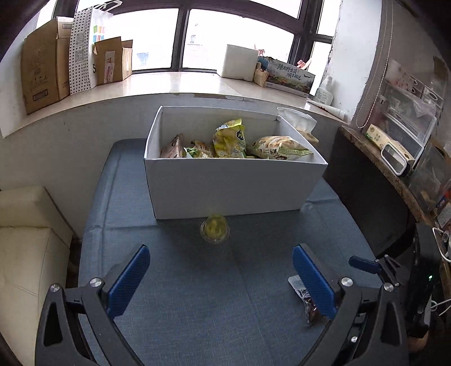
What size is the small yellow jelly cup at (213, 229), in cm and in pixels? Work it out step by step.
Real span ≈ 4.6 cm
Edges: (209, 216), (219, 243)
Span in pixels = √((219 − 209)² + (243 − 216)²) = 29 px
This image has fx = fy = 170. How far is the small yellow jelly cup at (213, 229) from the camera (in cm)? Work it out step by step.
Distance from the camera = focal length × real span / span in pixels = 170 × 4.6 / 29 = 27.0 cm
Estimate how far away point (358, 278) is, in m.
0.23
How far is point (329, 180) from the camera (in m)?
0.86
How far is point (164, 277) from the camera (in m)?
0.21
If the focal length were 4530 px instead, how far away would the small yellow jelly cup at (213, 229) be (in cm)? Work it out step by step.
Distance from the camera = focal length × real span / span in pixels = 4530 × 4.6 / 29 = 718.6 cm
